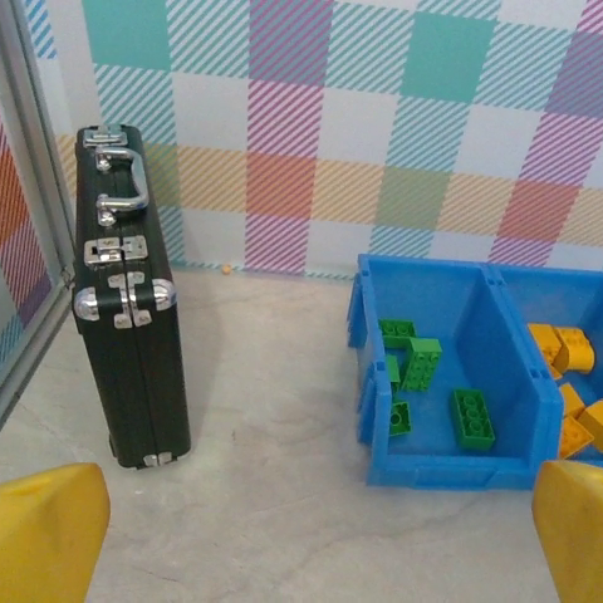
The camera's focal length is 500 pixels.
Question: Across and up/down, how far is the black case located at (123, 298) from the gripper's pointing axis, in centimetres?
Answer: Go 12.4 cm left and 6.4 cm down.

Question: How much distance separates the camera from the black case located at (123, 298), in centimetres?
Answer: The camera is 31.8 cm from the black case.

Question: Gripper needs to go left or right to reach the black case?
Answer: It's left for the black case.

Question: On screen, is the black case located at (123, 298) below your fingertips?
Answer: No.

